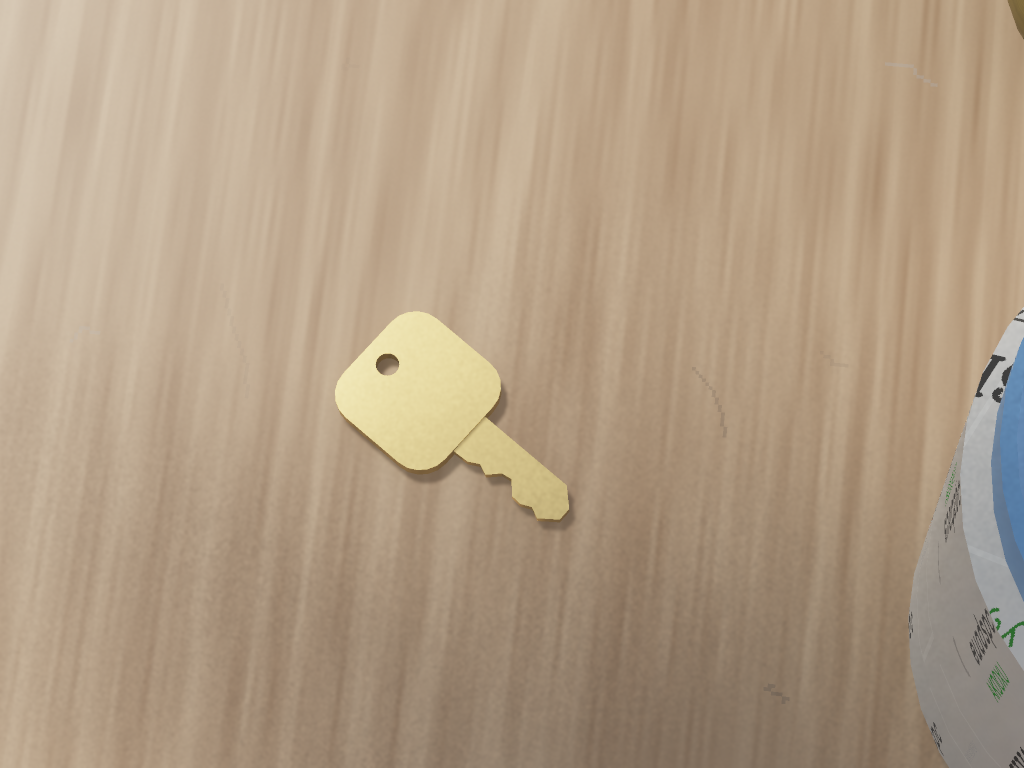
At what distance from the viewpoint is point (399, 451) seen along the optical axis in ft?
1.788

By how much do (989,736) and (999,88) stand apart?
5.24 inches

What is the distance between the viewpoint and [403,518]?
0.545 m

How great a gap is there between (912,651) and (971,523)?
0.084 meters

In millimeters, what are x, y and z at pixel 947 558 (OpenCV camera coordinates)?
(63, 25, 467)

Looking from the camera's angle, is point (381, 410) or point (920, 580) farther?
point (381, 410)

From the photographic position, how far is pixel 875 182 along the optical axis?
55.9cm

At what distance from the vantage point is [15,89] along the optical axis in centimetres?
57.0

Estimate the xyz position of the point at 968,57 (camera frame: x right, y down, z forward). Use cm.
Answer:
(8.0, -5.7, 56.6)

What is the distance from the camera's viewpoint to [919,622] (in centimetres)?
51.1

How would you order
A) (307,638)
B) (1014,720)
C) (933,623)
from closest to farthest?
(1014,720), (933,623), (307,638)

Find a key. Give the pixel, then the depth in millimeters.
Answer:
(441, 411), 547 millimeters

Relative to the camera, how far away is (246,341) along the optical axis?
555 millimetres

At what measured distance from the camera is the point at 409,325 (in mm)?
552

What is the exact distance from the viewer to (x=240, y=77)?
0.569 metres

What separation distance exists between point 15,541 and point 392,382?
2.71 inches

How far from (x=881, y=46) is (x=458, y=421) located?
100 millimetres

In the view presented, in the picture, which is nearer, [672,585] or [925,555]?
[925,555]
